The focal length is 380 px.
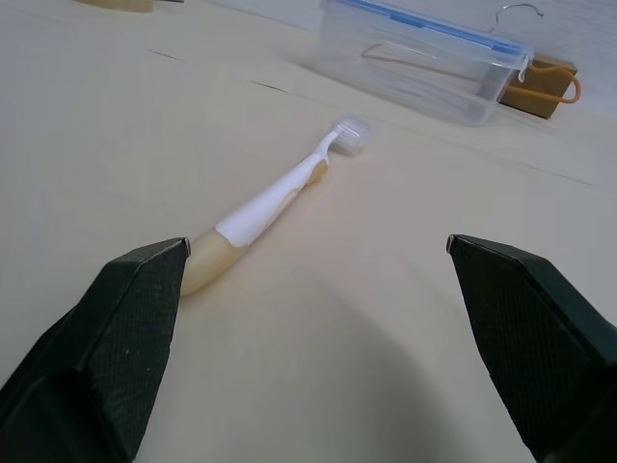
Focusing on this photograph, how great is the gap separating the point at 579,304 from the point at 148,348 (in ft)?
0.26

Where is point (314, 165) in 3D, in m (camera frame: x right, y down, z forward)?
(0.006, -0.033, 0.190)

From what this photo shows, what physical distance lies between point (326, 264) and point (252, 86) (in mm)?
215

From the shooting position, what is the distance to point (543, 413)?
0.210 ft

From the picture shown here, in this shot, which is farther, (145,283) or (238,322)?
(238,322)

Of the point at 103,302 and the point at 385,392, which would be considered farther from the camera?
the point at 385,392

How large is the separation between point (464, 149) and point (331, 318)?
22.5 centimetres

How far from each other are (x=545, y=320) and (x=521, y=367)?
0.01 meters

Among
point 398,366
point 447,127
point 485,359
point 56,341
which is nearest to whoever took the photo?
point 56,341

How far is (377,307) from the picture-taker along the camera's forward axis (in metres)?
0.13

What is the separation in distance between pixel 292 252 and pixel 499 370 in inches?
3.59

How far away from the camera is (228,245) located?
0.13 metres

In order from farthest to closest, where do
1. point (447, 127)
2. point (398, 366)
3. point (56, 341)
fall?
point (447, 127) > point (398, 366) > point (56, 341)

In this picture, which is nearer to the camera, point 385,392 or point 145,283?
point 145,283

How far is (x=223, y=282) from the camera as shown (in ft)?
0.44

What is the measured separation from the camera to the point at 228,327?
118 millimetres

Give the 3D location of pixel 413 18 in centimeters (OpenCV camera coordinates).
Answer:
(9.3, -18.0, 32.0)

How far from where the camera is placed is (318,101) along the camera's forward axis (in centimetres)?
31.5

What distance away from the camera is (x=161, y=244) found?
0.09 m

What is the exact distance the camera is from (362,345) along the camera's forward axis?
0.388 feet

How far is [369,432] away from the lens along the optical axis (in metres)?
0.10

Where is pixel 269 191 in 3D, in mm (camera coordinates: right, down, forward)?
(-14, -17, 162)

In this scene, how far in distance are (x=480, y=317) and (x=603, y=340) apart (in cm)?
2.9
